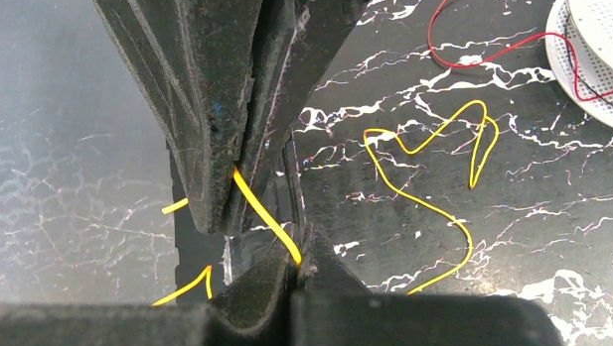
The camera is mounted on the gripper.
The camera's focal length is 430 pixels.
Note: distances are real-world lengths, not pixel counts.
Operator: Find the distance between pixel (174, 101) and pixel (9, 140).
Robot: around 50.0 centimetres
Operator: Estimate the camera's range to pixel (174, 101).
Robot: around 12.4 centimetres
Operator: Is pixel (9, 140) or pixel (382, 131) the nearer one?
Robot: pixel (382, 131)
